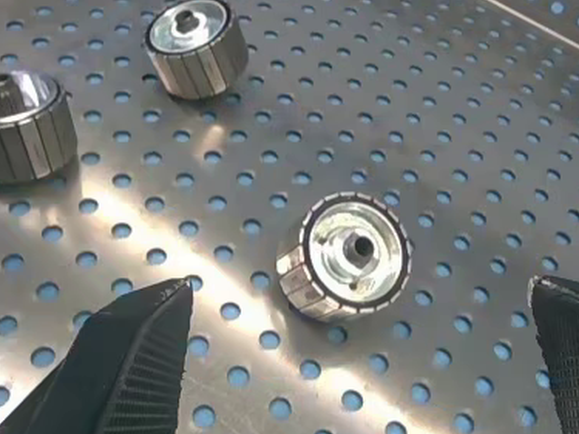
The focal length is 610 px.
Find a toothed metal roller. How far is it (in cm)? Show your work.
Location: (196, 44)
Opposite edges: (180, 2), (214, 95)
Size in the image = √((214 - 180)² + (95 - 2)²) = 99 px
True size ≈ 4.1 cm
Distance = focal length × true size / size in the image = 610 × 4.1 / 99 = 25.3 cm
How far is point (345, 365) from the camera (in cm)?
19.9
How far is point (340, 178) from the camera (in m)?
0.249
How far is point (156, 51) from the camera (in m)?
0.243
